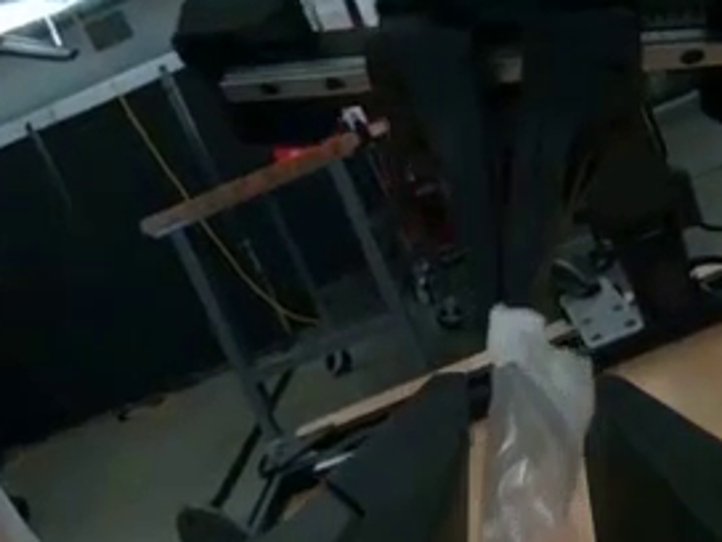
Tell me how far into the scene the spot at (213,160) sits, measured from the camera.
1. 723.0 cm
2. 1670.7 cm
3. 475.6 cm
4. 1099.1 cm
3. 475.6 cm
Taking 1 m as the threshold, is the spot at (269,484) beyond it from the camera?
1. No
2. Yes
1. No
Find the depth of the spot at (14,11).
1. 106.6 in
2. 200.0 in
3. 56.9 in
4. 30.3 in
2. 200.0 in
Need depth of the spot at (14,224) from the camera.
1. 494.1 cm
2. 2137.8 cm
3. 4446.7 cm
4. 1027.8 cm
1. 494.1 cm
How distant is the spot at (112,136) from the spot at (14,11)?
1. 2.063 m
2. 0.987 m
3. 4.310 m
2. 0.987 m
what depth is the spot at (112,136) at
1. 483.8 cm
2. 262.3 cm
1. 483.8 cm
